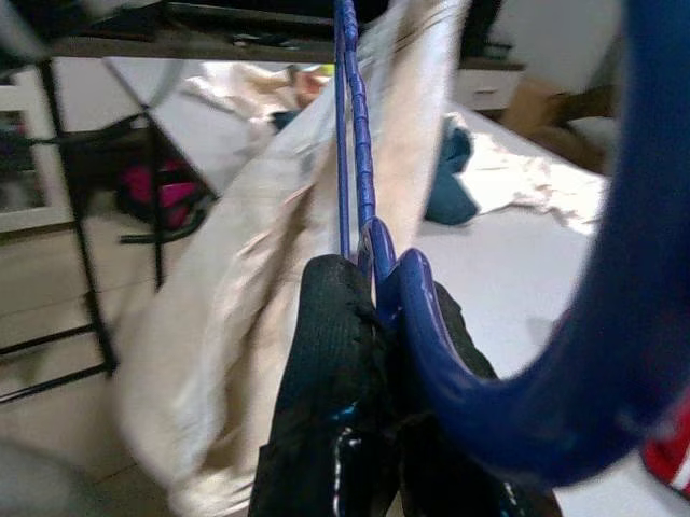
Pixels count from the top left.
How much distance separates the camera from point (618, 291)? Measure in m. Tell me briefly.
The distance from the camera to point (618, 291) is 0.064 metres.
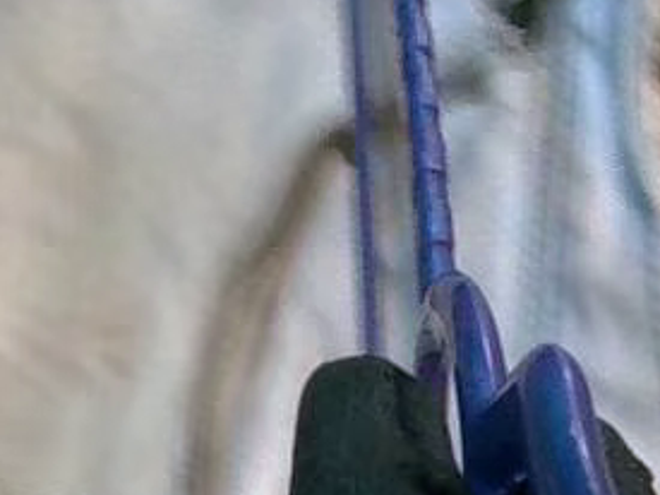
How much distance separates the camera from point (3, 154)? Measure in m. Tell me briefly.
The distance from the camera to point (3, 154) is 0.302 metres.
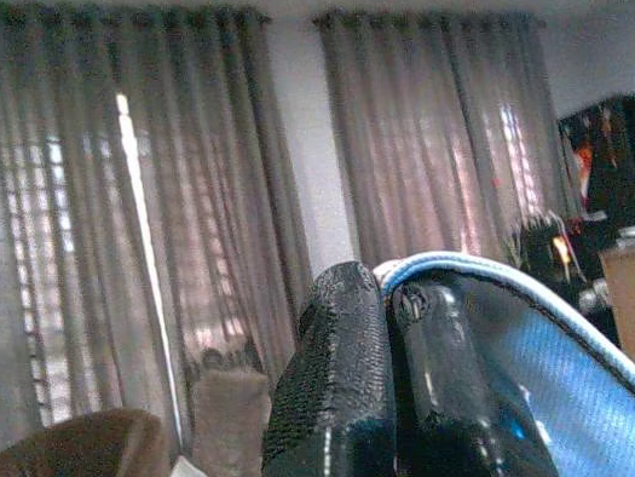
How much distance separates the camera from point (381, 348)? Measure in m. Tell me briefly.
The distance from the camera to point (381, 348) is 0.066 metres.
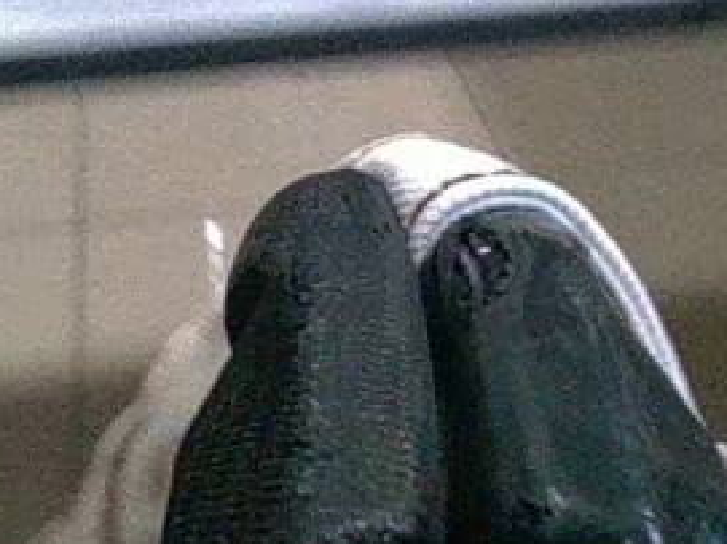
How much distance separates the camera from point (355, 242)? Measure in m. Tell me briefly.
The distance from the camera to point (355, 242) is 0.077 metres.
